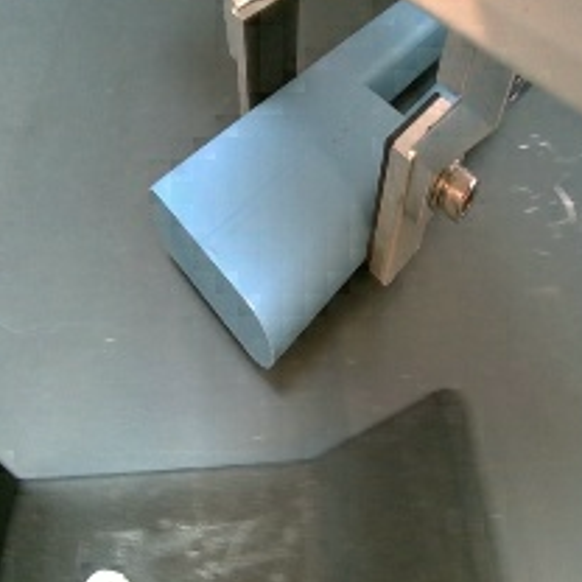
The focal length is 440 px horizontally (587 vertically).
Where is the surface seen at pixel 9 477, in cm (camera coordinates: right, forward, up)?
(-6.5, 10.3, -3.2)

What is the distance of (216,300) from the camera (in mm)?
122

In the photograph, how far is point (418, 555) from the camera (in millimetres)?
84

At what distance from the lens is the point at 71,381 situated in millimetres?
126

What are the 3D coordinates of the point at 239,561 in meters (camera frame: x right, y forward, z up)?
(-0.012, 0.102, -0.047)

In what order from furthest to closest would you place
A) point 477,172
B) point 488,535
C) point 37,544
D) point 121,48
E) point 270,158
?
1. point 121,48
2. point 477,172
3. point 270,158
4. point 37,544
5. point 488,535

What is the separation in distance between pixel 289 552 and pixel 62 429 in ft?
0.22

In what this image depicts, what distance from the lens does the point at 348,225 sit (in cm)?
12.0

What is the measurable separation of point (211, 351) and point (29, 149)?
9.7cm

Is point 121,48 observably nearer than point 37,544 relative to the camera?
No

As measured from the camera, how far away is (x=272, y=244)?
11.3 cm

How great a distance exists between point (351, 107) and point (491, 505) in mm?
97

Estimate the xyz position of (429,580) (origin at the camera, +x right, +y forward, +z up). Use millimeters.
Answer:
(26, 81, -40)

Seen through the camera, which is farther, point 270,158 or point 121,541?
point 270,158

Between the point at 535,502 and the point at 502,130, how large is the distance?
0.12 metres

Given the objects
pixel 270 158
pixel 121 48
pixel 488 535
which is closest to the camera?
pixel 488 535

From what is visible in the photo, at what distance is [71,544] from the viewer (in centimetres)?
10.1

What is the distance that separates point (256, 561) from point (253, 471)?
1.6 centimetres

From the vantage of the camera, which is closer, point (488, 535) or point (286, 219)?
point (488, 535)

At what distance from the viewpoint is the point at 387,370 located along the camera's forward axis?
0.13 meters

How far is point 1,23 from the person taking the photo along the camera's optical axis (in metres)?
0.20

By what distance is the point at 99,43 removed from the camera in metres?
0.20

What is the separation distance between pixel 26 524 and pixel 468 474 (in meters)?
0.10
